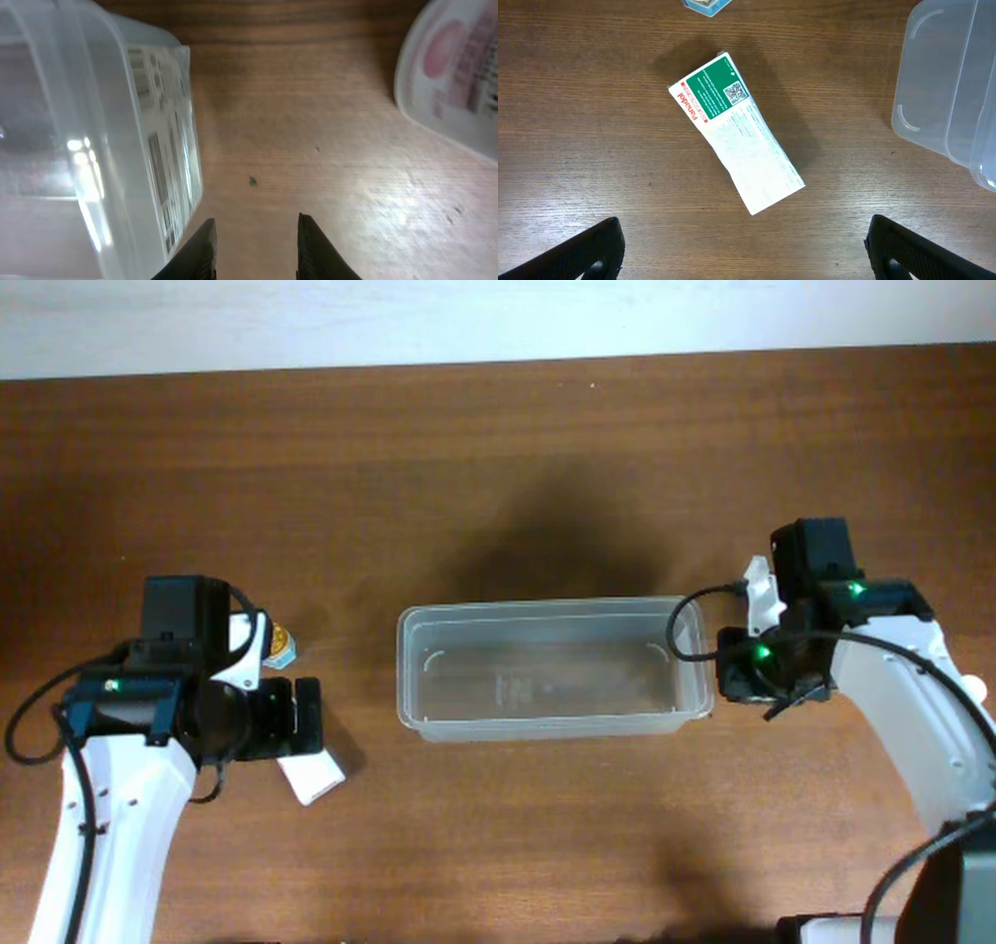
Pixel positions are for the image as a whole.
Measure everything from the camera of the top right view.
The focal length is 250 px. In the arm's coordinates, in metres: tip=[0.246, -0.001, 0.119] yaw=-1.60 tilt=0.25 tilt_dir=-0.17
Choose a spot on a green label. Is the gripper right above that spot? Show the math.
Green label: at (714, 88)
Going straight down, the gripper lands at: (741, 157)
Offset right in the picture ≈ -0.020 m
Offset up in the picture ≈ 0.052 m
Picture right, in the arm's axes = (cos(yaw), sin(yaw)) = (cos(-1.60), sin(-1.60)) = (-0.029, -1.000)
Picture up, in the arm's axes = (-sin(yaw), cos(yaw)) = (1.000, -0.029)
Move = offset right · picture right + offset up · picture up = -0.020 · (-0.029, -1.000) + 0.052 · (1.000, -0.029) = (0.053, 0.018) m
Target = tip + move = (0.246, -0.001) + (0.053, 0.018) = (0.299, 0.017) m
Distance to move = √(0.053² + 0.018²) = 0.056 m
Lined up (within 0.02 m)? 0.056 ≥ 0.02, so no
